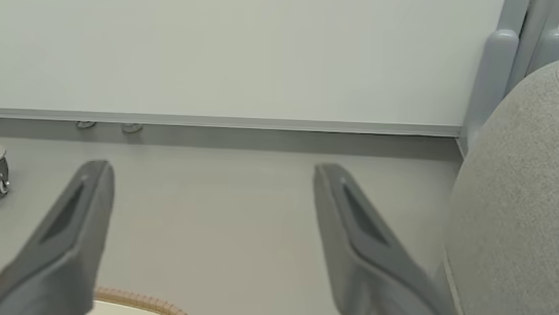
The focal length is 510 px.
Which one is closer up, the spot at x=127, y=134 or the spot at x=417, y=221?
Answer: the spot at x=417, y=221
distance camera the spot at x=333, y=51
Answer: ~73.5 cm
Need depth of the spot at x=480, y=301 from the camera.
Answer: ~45.3 cm
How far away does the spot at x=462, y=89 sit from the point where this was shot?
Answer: ~76.7 cm
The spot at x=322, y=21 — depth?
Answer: ~70.7 cm
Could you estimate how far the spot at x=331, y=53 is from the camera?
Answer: ~73.7 cm
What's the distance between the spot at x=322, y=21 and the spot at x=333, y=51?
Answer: ~5.0 cm
